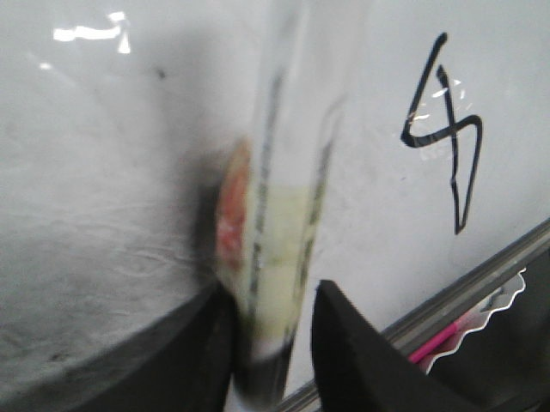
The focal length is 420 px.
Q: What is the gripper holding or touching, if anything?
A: It seems to be holding a blurry, pale pen-like object between its dark fingers.
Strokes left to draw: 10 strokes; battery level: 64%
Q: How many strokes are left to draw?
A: There are 10 strokes left to draw.
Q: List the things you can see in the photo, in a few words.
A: Pale pen-like object, dark gripper fingers, whitish board, black line drawing, reddish patch, pink item with scalloped white edge
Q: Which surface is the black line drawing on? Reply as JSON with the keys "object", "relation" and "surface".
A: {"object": "black line drawing", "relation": "on", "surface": "whitish board"}
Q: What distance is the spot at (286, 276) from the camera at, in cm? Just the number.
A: 8.7
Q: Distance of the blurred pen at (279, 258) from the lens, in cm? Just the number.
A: 8.6
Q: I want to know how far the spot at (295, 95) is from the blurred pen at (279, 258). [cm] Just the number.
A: 3.6
